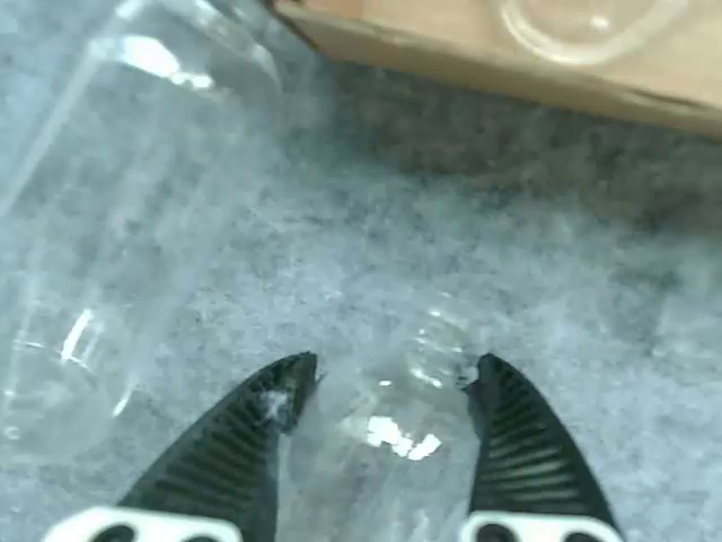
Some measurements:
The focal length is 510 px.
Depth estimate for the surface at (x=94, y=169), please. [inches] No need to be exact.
5 inches from the camera.
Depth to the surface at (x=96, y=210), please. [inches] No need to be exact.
About 5 inches.
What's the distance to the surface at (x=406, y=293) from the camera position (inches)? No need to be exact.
Approximately 5 inches.
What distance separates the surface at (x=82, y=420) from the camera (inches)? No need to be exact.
It's about 6 inches away.
